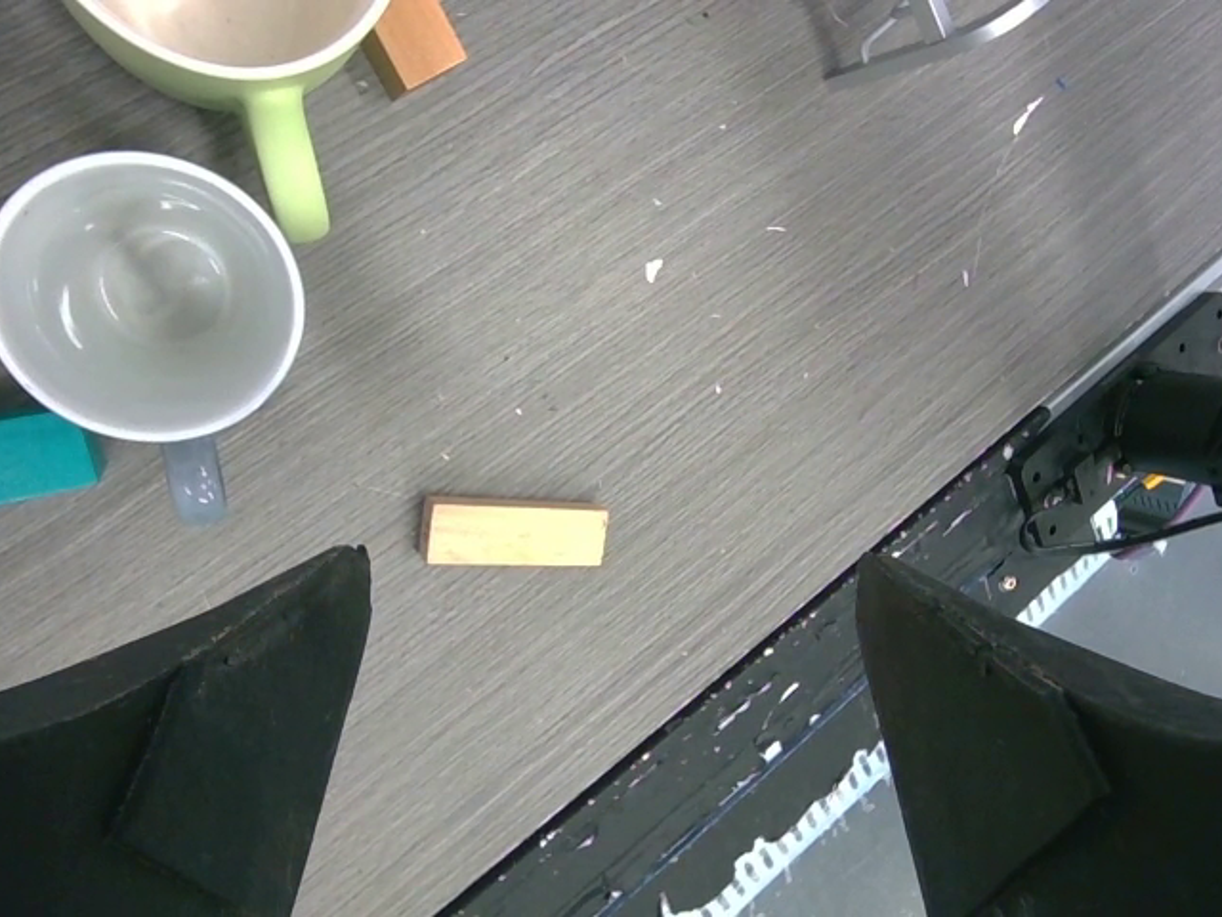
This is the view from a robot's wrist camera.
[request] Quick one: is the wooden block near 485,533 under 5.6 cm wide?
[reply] yes
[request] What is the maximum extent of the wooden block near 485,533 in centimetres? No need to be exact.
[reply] Around 8 cm, longest side.
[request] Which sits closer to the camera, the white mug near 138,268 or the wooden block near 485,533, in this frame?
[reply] Should be the white mug.
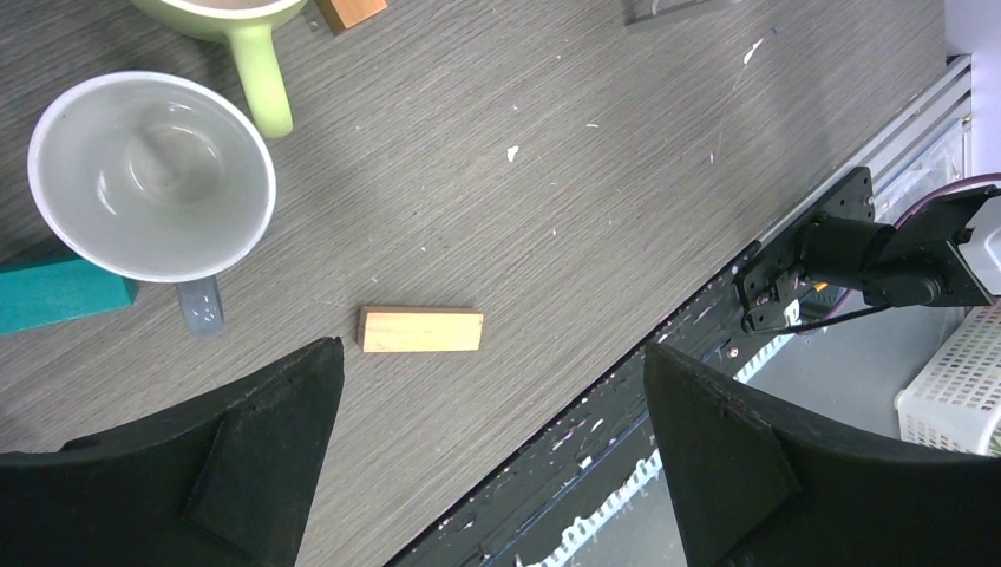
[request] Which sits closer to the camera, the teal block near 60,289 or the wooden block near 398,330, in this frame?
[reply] Should be the teal block.
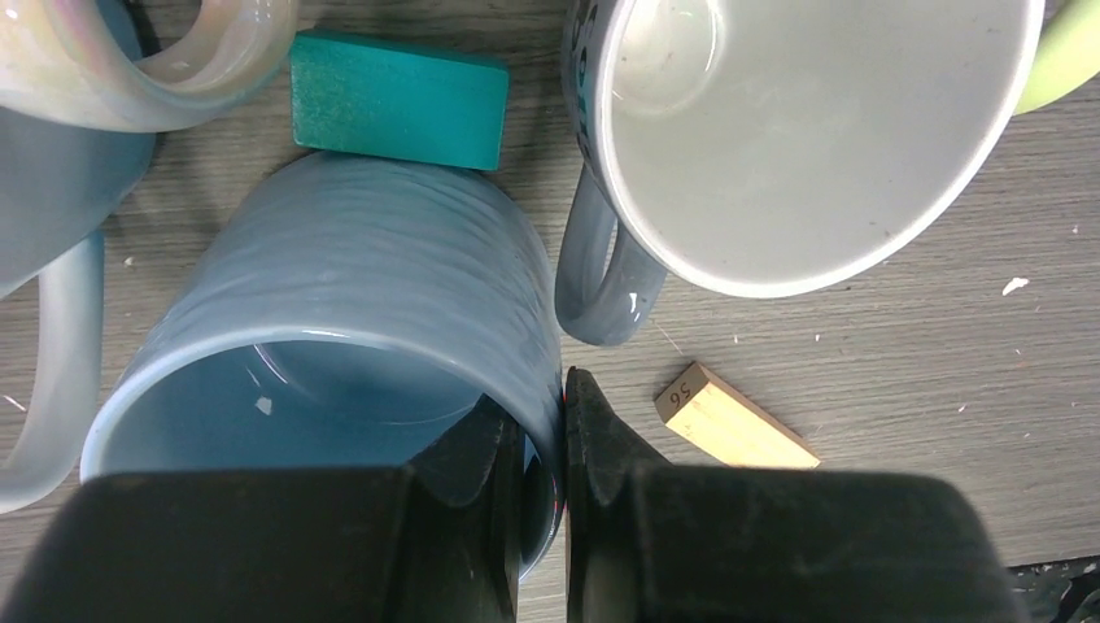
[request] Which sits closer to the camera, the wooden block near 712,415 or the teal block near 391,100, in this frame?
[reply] Should be the teal block.
